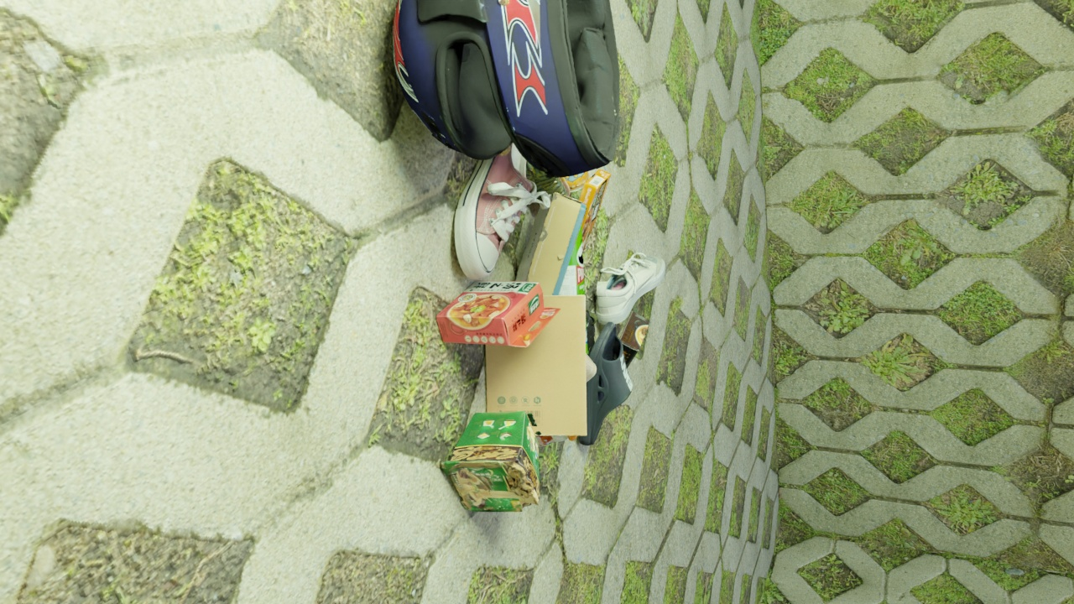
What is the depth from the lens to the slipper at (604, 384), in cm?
138.2
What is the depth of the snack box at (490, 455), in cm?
107.5
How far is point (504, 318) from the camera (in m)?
1.01
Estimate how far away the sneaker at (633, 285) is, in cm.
153.5
